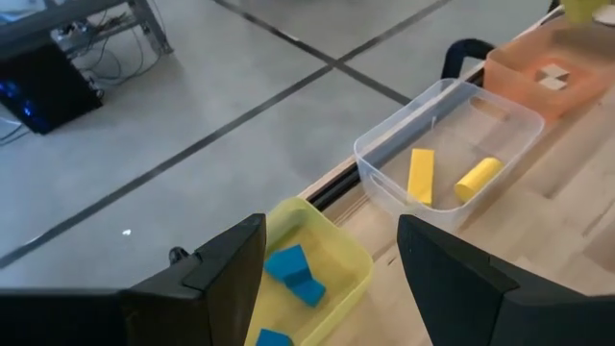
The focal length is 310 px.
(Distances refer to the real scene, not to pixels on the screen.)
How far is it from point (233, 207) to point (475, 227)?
1244 mm

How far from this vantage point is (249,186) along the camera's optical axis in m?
1.55

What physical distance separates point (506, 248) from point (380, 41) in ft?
7.19

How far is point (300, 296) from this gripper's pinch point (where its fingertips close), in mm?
250

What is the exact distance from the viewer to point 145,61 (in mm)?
2467

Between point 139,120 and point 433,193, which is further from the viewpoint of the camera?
point 139,120

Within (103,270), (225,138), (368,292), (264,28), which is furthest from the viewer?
(264,28)

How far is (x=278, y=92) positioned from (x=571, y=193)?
1814 millimetres

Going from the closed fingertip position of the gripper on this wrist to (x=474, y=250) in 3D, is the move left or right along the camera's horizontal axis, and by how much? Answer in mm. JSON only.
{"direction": "right", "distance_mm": 32}

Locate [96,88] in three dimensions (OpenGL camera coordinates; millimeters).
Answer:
(-1571, 641, -2272)

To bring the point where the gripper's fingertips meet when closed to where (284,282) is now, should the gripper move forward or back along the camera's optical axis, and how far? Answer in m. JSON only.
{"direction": "forward", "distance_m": 0.223}

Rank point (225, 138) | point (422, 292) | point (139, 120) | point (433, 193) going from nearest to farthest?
point (422, 292), point (433, 193), point (225, 138), point (139, 120)

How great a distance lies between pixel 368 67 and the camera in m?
2.05

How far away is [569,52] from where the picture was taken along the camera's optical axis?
0.52m

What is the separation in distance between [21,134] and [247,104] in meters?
1.58

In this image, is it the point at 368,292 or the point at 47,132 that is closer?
the point at 368,292

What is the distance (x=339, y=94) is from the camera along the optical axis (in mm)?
1916

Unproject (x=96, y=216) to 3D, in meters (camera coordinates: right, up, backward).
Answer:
(-1.073, -0.206, -1.553)

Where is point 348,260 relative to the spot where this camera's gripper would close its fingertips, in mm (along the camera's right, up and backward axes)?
(34, -77, -242)

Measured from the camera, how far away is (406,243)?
0.10m

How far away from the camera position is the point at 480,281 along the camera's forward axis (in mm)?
66

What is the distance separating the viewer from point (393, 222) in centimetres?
38.8

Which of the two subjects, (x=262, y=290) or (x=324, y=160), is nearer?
(x=262, y=290)

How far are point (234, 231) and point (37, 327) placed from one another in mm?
55

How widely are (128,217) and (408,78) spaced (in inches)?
69.25

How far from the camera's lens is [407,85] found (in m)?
1.88

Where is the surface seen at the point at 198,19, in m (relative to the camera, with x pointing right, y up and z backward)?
(-1.047, 1.470, -2.910)
